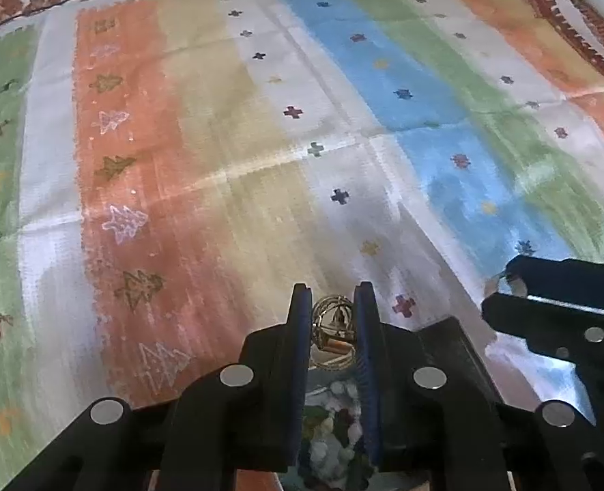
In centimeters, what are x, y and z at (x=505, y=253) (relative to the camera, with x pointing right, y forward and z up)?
(18.8, 35.9, -1.1)

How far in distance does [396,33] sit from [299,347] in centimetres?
58.0

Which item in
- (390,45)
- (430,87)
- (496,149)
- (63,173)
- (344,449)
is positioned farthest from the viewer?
(390,45)

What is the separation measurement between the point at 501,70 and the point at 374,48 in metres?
0.199

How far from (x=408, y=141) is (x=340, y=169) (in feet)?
0.289

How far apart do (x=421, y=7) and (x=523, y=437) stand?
71.3 cm

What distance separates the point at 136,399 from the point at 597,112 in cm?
69.0

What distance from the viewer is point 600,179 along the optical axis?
0.425 meters

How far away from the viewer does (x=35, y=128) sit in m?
0.392

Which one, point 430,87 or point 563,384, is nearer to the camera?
point 563,384

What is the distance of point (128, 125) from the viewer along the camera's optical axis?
40.6cm

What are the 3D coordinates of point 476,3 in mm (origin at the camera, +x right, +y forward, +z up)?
(327, 643, 450)

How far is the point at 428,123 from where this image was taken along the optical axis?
44.2cm

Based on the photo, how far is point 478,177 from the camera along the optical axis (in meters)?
0.407

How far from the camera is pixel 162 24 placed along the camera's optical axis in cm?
50.7

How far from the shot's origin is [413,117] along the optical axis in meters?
0.444

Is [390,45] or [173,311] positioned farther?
[390,45]

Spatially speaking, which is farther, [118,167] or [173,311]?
[118,167]

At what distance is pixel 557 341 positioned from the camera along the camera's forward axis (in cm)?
12.1

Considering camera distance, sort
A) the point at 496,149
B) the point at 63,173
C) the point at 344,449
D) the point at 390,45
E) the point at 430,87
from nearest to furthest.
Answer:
the point at 344,449 → the point at 63,173 → the point at 496,149 → the point at 430,87 → the point at 390,45

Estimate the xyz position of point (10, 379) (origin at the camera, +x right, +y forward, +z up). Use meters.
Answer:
(-0.230, 0.261, -0.112)

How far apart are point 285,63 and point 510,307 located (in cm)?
42.4

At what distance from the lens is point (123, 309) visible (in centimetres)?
30.7
